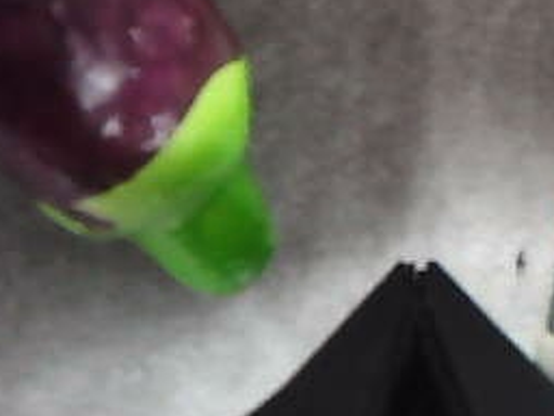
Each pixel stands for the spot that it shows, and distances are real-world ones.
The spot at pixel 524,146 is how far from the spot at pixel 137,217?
I get 3 inches.

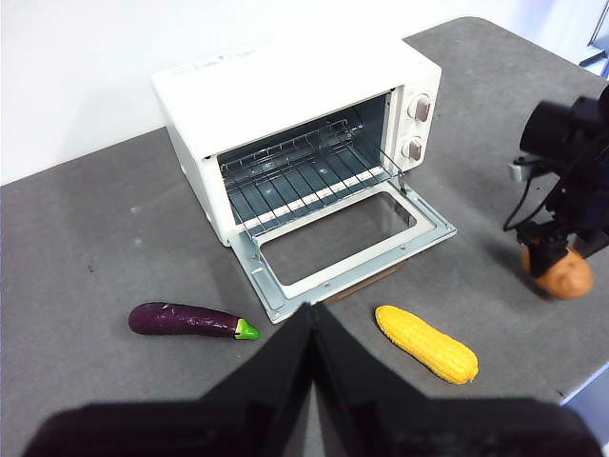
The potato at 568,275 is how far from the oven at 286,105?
I get 16 inches.

